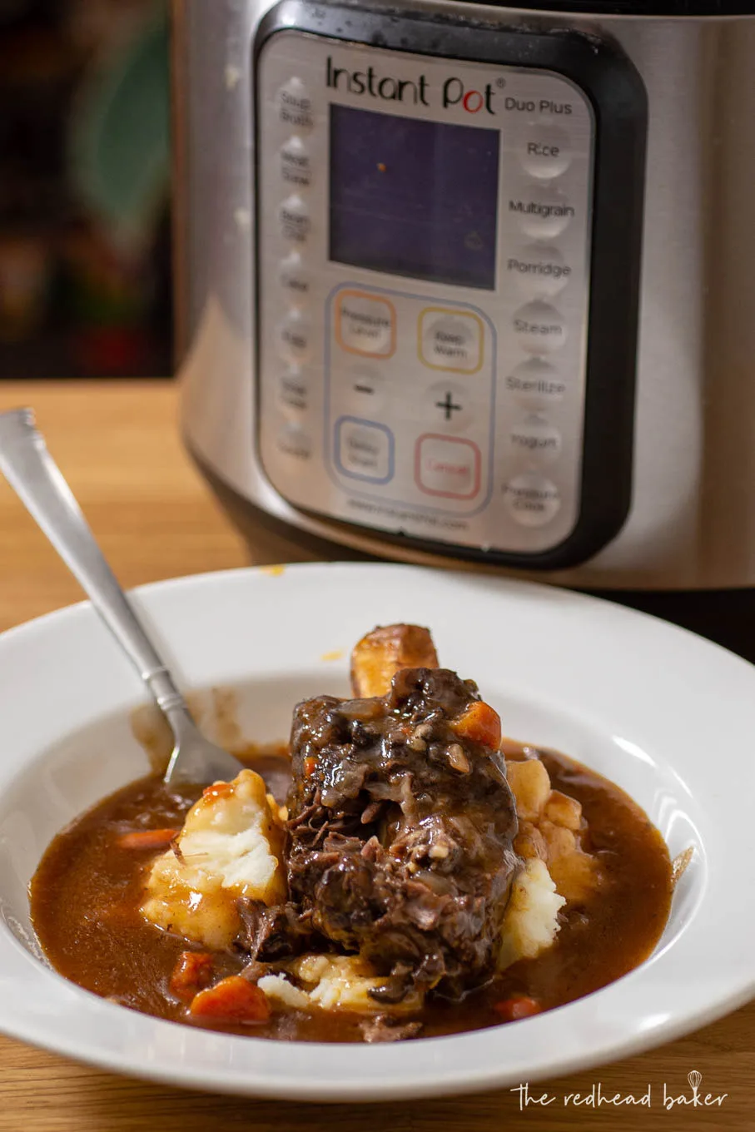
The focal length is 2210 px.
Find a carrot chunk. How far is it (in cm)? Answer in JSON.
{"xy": [232, 1002], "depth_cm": 62.9}
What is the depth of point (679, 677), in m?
0.755
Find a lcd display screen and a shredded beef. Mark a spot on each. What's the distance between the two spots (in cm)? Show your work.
Lcd display screen: at (414, 197), depth ≈ 75.4 cm
Shredded beef: at (395, 836), depth ≈ 64.7 cm
Offset across the image ≈ 20.5 cm
Depth offset = 75.4 − 64.7 = 10.7 cm
Straight-line distance = √(offset across the image² + depth offset²) = √(20.5² + 10.7²) = 23.1 cm
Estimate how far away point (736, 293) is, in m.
0.739
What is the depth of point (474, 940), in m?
0.628
